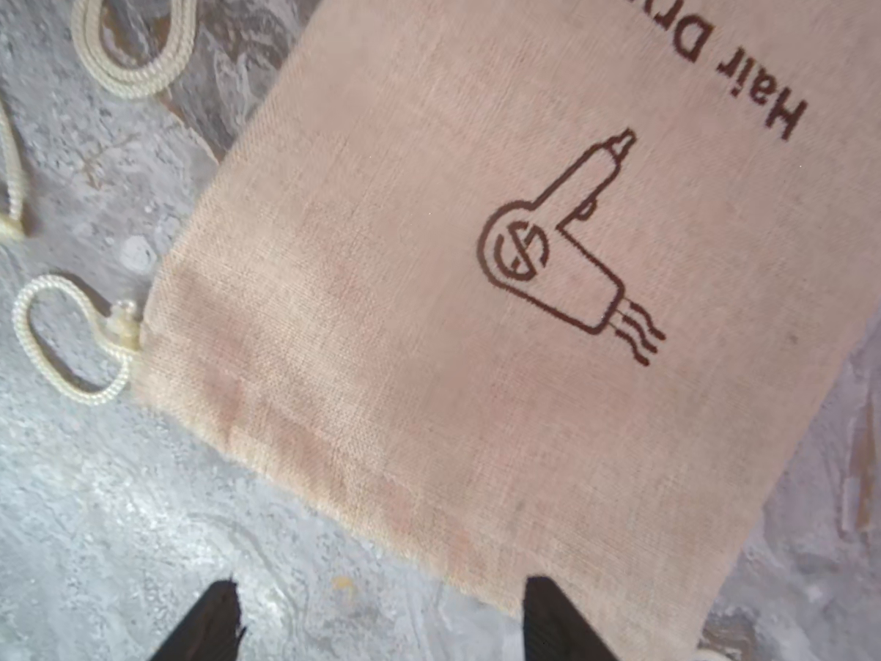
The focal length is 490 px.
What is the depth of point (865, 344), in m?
0.18
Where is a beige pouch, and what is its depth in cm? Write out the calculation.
Pixel: (616, 129)
Edge pixels: (300, 40), (847, 351)
Size in pixels = √((847 - 300)² + (351 - 40)²) = 629 px
Physical size ≈ 21.2 cm
Distance from the camera = focal length · physical size / size in pixels = 490 · 21.2 / 629 = 16.5 cm
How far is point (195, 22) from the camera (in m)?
0.14
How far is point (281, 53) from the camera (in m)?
0.15
